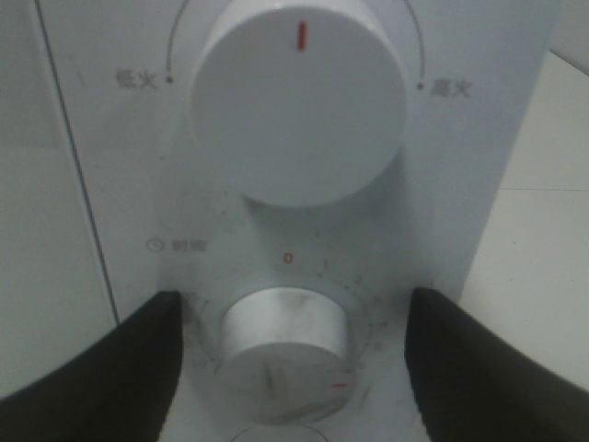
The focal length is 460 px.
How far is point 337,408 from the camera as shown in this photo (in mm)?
125

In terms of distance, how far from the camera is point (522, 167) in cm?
45.3

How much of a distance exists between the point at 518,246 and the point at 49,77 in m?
0.34

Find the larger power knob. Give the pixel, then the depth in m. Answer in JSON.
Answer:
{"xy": [299, 102], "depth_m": 0.078}

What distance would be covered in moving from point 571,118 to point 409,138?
0.56 meters

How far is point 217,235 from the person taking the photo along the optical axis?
0.11 m

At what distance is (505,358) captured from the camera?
0.08 meters

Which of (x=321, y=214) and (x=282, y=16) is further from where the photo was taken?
(x=321, y=214)

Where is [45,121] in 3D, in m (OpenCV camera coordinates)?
(-0.052, -0.017, 0.097)

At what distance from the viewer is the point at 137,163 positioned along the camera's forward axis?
0.10 m

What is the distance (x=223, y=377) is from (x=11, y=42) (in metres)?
0.09

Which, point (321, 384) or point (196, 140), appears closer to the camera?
point (196, 140)

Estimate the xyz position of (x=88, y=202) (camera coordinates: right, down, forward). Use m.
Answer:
(-0.048, 0.000, 0.109)

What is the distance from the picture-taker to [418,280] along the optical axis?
12.3 centimetres

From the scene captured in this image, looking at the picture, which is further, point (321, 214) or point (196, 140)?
point (321, 214)

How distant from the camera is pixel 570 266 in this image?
334 millimetres

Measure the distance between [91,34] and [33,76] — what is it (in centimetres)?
1.6

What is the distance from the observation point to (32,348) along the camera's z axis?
0.458ft
